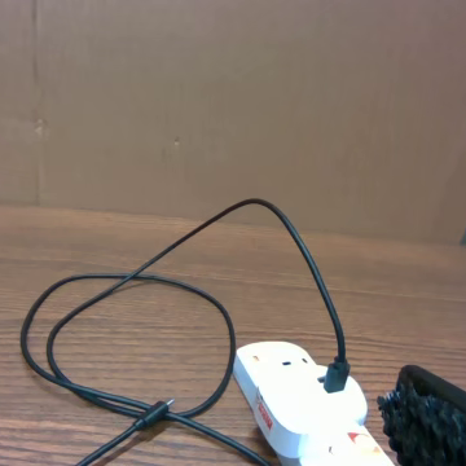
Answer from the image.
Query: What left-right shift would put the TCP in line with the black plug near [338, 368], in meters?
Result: Just about 0.092 m right.
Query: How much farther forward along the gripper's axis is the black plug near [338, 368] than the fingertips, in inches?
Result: Estimated 5.3 in.
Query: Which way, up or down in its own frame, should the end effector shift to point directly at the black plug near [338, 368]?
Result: It's down in the gripper's frame.
